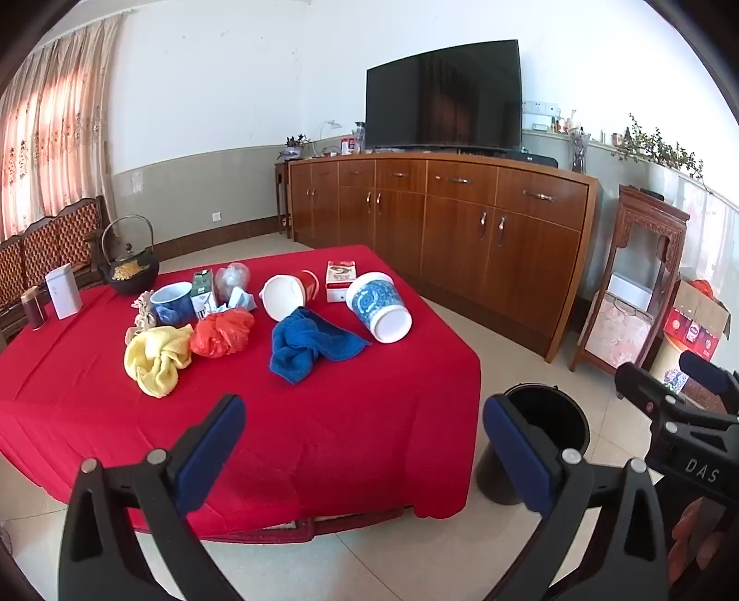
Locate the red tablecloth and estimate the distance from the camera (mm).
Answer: (299, 416), 288 millimetres
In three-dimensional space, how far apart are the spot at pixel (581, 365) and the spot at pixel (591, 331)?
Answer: about 200 millimetres
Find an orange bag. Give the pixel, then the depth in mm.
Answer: (222, 330), 318 millimetres
